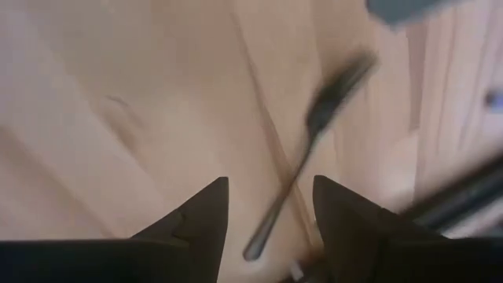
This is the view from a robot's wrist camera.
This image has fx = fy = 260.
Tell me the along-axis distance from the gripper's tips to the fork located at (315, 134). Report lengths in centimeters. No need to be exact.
approx. 10 cm
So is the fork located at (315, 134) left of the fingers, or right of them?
right
